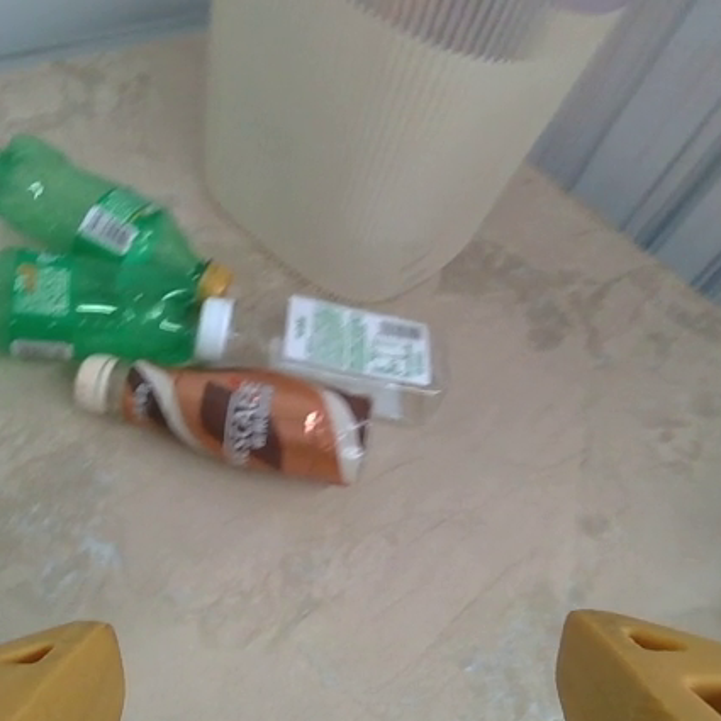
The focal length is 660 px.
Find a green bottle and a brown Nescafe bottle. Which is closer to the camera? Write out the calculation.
Green bottle: pixel (73, 211), depth ≈ 40.0 cm
Brown Nescafe bottle: pixel (258, 419), depth ≈ 34.9 cm
Comparison: 34.9 < 40.0
Answer: brown Nescafe bottle
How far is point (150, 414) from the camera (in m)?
0.364
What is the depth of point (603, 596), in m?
0.405
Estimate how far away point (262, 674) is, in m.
0.327
